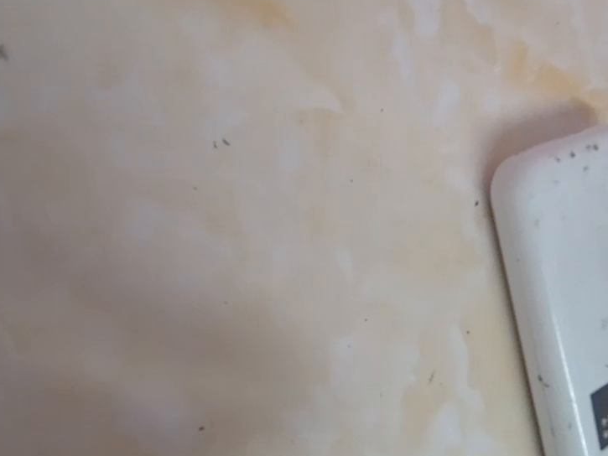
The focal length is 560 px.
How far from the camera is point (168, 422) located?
0.116 m

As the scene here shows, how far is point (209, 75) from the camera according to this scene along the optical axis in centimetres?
12.7

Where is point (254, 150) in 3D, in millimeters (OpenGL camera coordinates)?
(-10, 15, -129)

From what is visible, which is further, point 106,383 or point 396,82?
point 396,82

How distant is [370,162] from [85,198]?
0.212 ft

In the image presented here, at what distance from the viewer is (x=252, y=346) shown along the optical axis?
125mm

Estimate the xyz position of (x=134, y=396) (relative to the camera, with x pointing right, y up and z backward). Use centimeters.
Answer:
(-3.4, -3.2, -11.4)

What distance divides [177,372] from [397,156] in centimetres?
7.3

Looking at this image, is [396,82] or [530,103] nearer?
[396,82]

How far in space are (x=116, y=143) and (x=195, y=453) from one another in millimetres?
61

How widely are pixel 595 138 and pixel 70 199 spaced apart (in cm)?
13.3

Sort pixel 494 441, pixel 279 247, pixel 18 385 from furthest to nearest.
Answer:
pixel 494 441 > pixel 279 247 > pixel 18 385

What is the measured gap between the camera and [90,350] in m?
0.112

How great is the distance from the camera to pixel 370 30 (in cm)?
14.5

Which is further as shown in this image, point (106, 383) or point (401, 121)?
point (401, 121)

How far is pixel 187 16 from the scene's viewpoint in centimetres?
12.6

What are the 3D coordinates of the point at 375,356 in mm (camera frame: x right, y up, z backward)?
(18, -31, -139)

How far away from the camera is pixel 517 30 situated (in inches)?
6.56

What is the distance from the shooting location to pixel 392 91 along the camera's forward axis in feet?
0.480

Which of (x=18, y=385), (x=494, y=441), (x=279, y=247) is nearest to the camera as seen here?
(x=18, y=385)

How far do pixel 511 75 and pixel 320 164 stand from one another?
0.223 ft

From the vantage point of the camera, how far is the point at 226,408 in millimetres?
122

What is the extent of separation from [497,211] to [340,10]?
62mm
